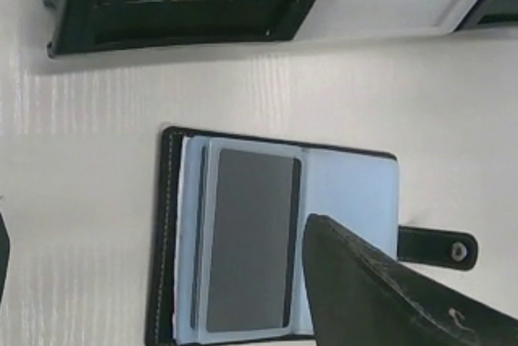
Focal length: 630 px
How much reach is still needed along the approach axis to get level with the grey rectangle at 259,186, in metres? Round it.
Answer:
0.10 m or so.
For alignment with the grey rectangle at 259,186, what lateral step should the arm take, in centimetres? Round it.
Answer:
About 5 cm to the right.
